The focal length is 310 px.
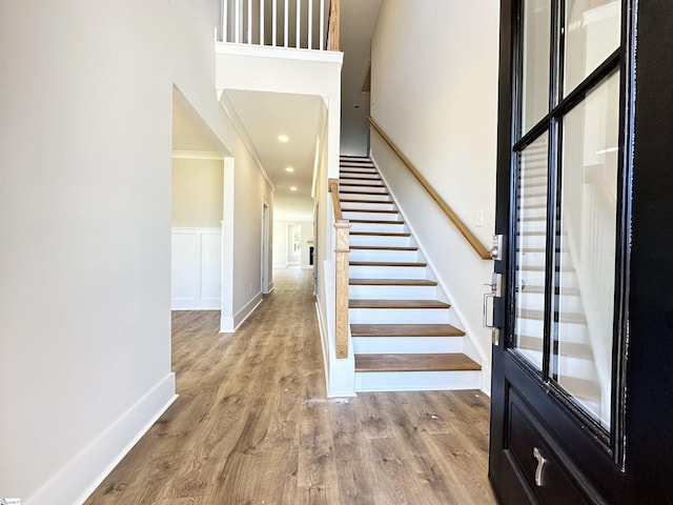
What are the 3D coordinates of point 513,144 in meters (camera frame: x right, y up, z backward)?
(0.61, 0.37, -1.06)

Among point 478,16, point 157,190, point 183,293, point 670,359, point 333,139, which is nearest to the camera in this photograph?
point 670,359

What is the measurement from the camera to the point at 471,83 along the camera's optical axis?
2400 millimetres

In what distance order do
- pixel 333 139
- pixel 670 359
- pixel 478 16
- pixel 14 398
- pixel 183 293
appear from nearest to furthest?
pixel 670 359, pixel 14 398, pixel 478 16, pixel 333 139, pixel 183 293

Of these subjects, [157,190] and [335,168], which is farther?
[335,168]

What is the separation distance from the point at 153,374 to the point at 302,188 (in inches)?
249

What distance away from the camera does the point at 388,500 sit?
125 centimetres

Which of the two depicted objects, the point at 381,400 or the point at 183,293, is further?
the point at 183,293

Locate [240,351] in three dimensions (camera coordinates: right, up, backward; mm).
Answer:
(-934, -965, -3002)

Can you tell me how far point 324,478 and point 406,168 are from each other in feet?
11.1

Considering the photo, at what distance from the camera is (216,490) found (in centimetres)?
129

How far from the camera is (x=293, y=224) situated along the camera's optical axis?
599 inches

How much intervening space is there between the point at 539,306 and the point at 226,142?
10.6 feet

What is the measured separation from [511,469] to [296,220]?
14427mm

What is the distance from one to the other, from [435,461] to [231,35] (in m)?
4.30

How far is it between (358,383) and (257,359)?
42.3 inches

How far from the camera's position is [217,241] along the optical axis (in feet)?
16.0

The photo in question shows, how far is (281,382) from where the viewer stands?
232 centimetres

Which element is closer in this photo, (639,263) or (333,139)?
(639,263)

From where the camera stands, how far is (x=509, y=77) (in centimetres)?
107

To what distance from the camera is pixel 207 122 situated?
2682mm

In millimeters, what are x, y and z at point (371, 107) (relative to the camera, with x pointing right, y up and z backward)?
(723, 2967, -6344)

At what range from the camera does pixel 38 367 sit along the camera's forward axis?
3.46 feet
